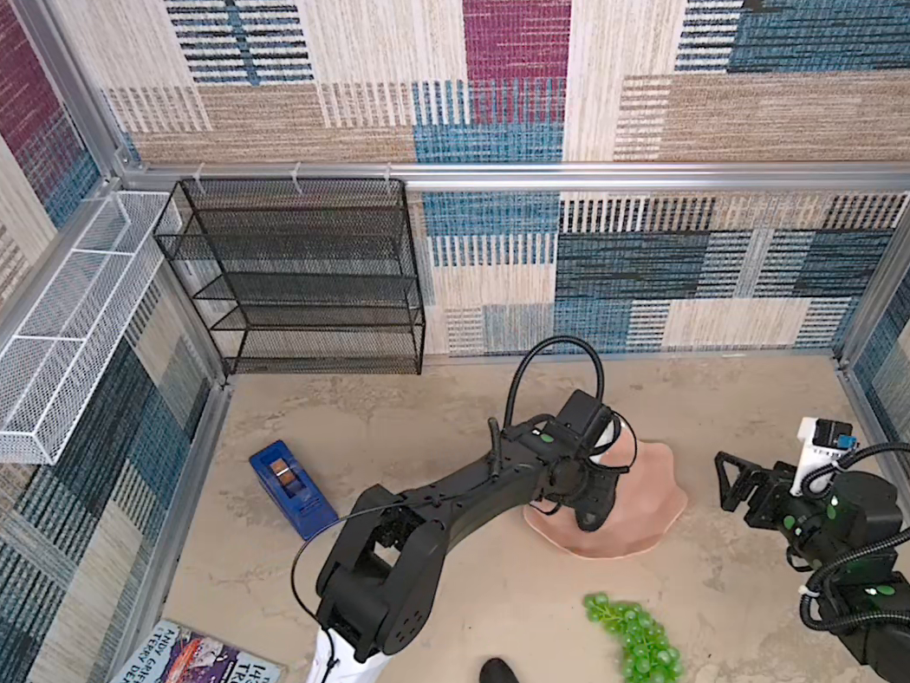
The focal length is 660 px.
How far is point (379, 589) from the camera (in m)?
0.575
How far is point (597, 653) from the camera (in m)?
0.893
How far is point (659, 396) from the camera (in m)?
1.200
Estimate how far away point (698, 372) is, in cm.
121.8
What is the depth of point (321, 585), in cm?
59.7
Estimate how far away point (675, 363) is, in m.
1.236
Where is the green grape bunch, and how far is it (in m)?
(653, 670), 0.831 m
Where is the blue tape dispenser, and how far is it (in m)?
(276, 468), 0.995 m
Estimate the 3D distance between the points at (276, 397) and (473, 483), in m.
0.679
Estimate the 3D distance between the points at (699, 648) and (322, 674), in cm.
52.0
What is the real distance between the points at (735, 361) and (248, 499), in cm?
89.4
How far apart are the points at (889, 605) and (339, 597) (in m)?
0.505
